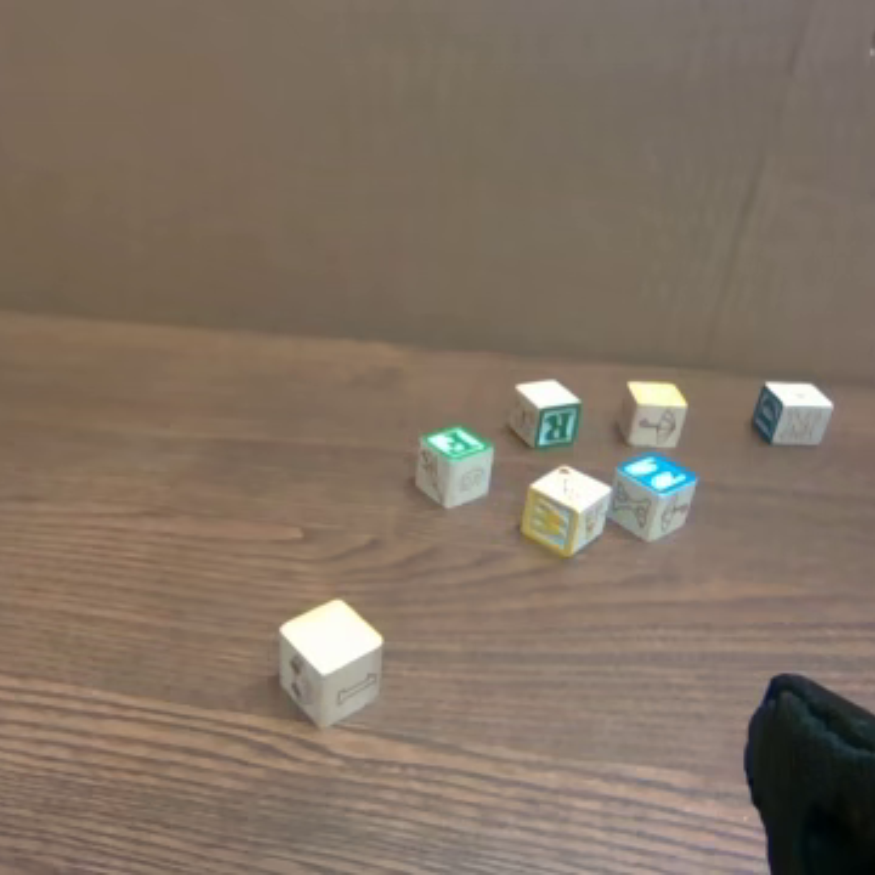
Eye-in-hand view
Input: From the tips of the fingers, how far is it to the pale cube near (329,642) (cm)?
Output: It's 20.6 centimeters.
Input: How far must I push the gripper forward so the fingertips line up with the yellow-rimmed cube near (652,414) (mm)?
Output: Roughly 367 millimeters ahead of the tips.
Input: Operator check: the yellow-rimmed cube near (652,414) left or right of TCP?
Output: Right.
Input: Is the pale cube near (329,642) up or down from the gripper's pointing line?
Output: In the tool frame, the vertical direction toward the pale cube near (329,642) is down.
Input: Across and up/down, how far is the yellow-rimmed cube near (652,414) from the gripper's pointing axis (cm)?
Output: Move 19.6 centimeters to the right and 12.4 centimeters down.
